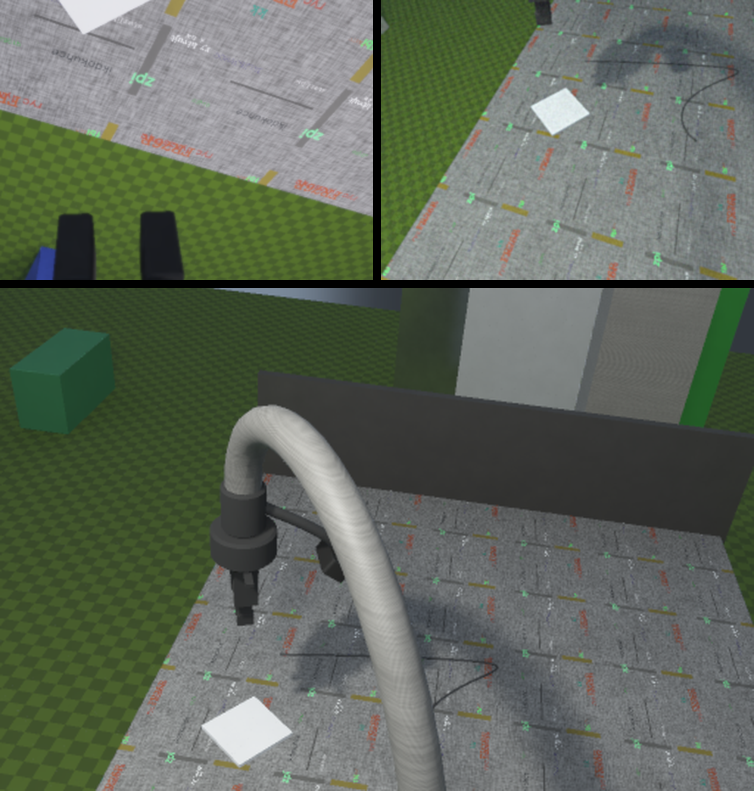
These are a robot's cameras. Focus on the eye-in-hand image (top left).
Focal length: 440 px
The depth of point x=281, y=184 is 45.4 cm.
The depth of point x=171, y=95 is 36.2 cm.
The depth of point x=187, y=78 is 35.2 cm.
The depth of point x=107, y=71 is 33.8 cm.
